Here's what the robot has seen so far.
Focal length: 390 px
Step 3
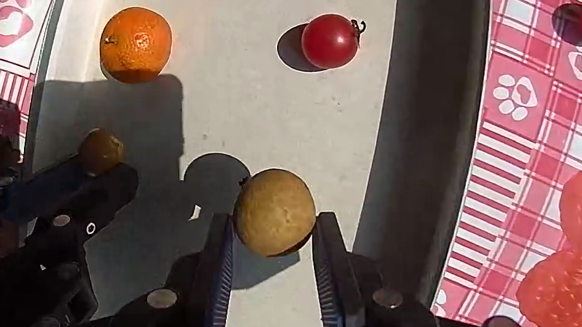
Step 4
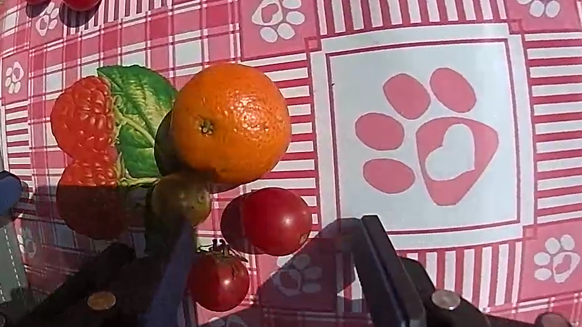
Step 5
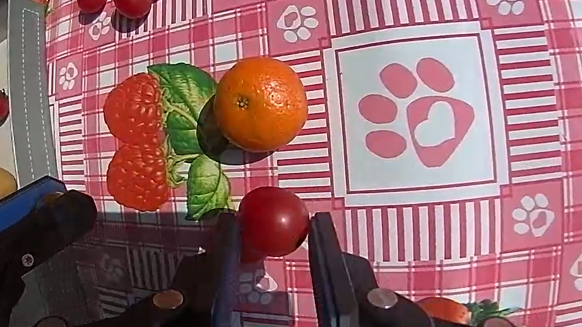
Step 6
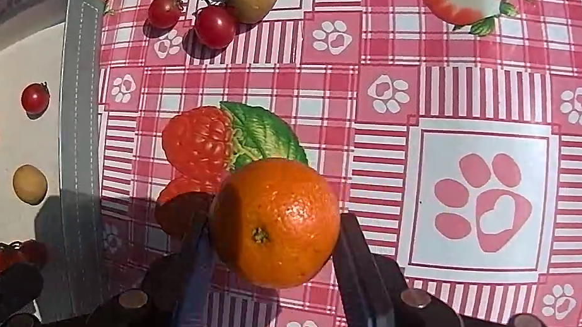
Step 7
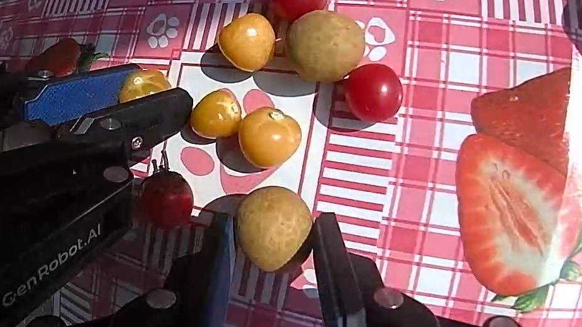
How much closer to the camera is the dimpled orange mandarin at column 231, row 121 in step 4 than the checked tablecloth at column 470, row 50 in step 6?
0.055 meters

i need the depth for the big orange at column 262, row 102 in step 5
0.147 meters

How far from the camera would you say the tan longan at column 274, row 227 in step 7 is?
0.109 meters

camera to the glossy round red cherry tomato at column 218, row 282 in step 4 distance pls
0.127 meters

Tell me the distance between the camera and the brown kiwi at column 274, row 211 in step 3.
0.110 meters

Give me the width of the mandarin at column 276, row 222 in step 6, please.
0.037 meters

